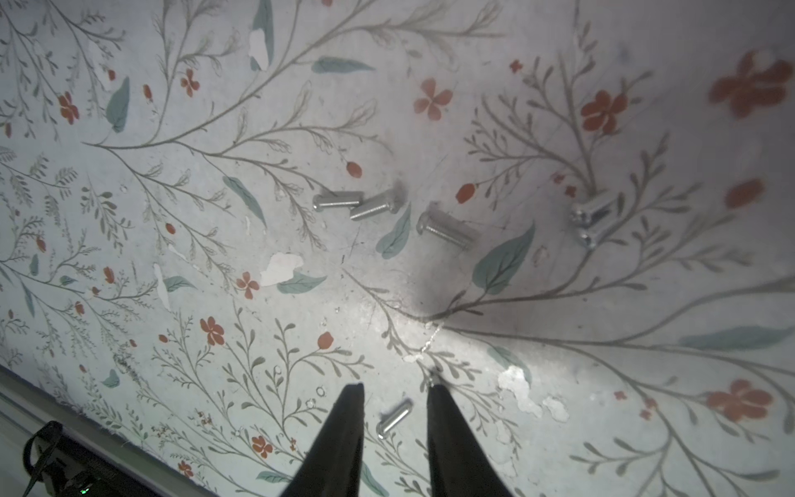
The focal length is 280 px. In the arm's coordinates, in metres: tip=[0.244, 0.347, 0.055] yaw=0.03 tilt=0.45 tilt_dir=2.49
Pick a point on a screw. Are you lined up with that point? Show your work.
Screw: pixel (335, 199)
Going straight down, the gripper lands at: (426, 340)
Error right in the image ≈ -0.043 m
Error up in the image ≈ 0.062 m
Image right, in the arm's axes = (cos(yaw), sin(yaw)) = (cos(0.03), sin(0.03)) = (1.000, 0.030)
Image up, in the arm's axes = (-sin(yaw), cos(yaw)) = (-0.030, 1.000)
Move = error right * image right + error up * image up = -0.043 * (1.000, 0.030) + 0.062 * (-0.030, 1.000) = (-0.045, 0.061) m
Target = tip + move = (0.244, 0.347) + (-0.045, 0.061) = (0.199, 0.408) m
Length of the move = sqrt((-0.045)^2 + 0.061^2) = 0.076 m
Lined up (within 0.02 m)? 0.076 >= 0.02, so no
